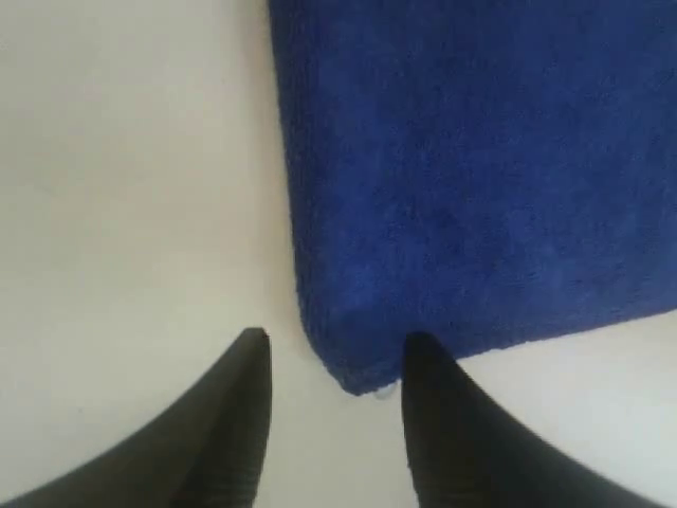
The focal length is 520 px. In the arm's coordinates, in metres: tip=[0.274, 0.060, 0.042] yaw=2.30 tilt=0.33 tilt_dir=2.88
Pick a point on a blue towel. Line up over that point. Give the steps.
Blue towel: at (482, 145)
Going straight down, the gripper lands at: (301, 320)
Error right in the picture ≈ 0.054 m
Error up in the picture ≈ 0.052 m
Picture right, in the arm's axes = (cos(yaw), sin(yaw)) = (cos(2.30), sin(2.30)) = (-0.666, 0.746)
Picture up, in the arm's axes = (-sin(yaw), cos(yaw)) = (-0.746, -0.666)
Move = error right × picture right + error up × picture up = 0.054 × (-0.666, 0.746) + 0.052 × (-0.746, -0.666) = (-0.075, 0.006) m
Target = tip + move = (0.274, 0.060) + (-0.075, 0.006) = (0.199, 0.066) m
Length of the move = √((-0.075)² + 0.006²) = 0.075 m
Lined up already (within 0.02 m)? 0.075 ≥ 0.02, so no
